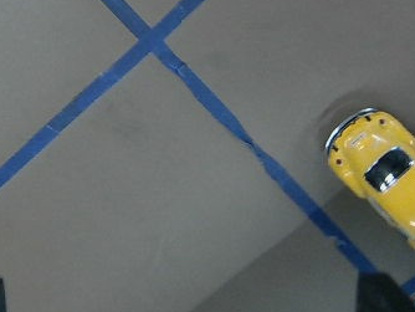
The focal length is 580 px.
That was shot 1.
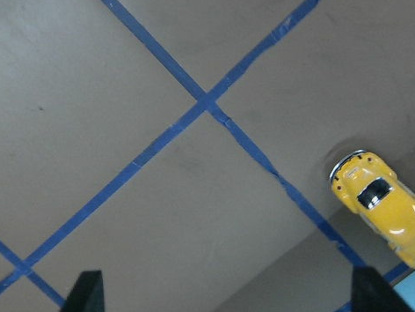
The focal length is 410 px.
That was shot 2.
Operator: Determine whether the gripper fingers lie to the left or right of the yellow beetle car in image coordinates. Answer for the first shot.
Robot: Left
